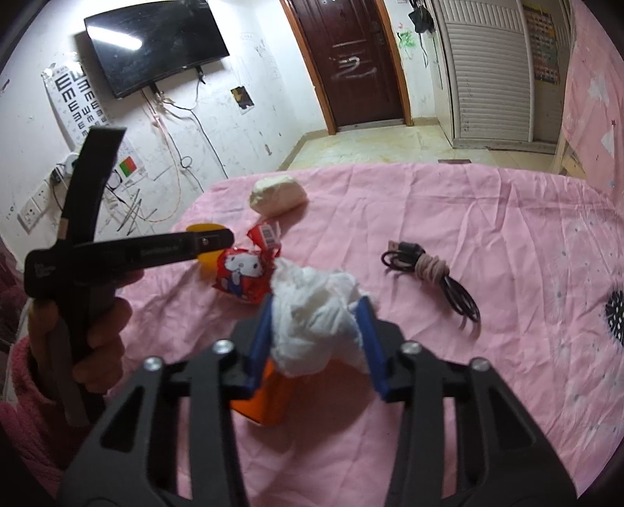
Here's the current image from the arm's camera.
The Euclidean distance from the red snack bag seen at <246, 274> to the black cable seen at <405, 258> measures 0.105 metres.
